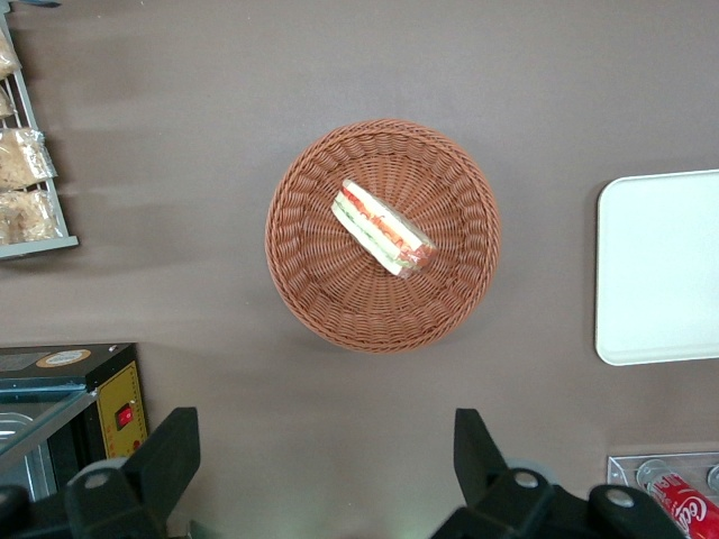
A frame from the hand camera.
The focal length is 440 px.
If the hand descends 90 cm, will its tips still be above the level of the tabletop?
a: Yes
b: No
b: No
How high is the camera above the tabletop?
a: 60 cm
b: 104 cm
a: 60 cm
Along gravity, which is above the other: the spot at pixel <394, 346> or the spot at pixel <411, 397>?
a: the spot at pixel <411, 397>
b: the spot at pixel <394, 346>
b: the spot at pixel <394, 346>
